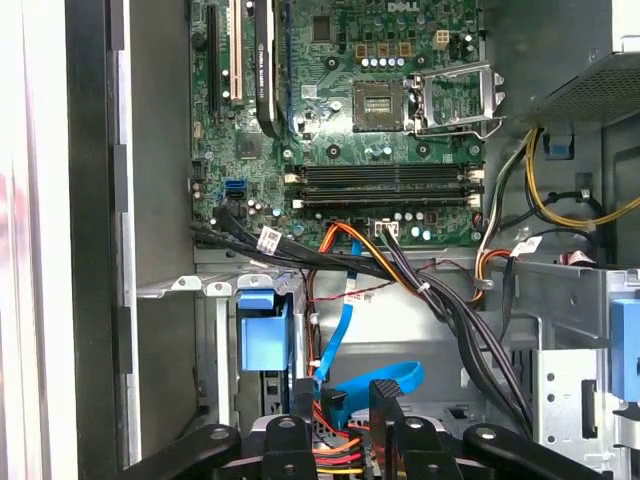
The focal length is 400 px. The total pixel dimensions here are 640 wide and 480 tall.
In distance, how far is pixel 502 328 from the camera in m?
0.274

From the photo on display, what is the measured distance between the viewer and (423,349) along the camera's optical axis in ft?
1.153

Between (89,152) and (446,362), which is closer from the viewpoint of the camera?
(89,152)

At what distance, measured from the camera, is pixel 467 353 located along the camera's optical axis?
0.786 feet

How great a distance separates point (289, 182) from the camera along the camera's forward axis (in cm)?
31.7

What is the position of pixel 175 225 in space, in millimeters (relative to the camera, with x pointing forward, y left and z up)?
(294, 106, 14)

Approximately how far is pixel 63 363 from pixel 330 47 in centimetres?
36.9

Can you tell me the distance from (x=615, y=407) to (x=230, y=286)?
0.195 metres

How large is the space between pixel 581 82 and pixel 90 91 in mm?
260

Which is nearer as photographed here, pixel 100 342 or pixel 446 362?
pixel 100 342

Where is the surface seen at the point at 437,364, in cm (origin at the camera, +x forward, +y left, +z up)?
(35.1, -10.6, -10.6)

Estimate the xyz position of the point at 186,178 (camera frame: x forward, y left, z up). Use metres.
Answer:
(0.321, 0.106, 0.054)

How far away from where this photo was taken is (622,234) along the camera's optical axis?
0.310 metres

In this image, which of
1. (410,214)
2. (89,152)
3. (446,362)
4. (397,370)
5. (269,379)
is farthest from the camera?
(446,362)

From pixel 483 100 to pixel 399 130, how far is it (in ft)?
0.226

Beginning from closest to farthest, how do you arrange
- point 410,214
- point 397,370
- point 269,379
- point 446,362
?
1. point 269,379
2. point 397,370
3. point 410,214
4. point 446,362

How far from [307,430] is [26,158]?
0.385 m

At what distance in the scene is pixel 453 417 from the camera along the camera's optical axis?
0.335 meters

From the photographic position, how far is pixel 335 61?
33.2cm

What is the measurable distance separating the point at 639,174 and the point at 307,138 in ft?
0.852

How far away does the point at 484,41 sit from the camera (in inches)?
12.98

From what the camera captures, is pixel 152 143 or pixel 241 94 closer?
pixel 152 143

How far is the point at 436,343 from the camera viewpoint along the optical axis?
351mm
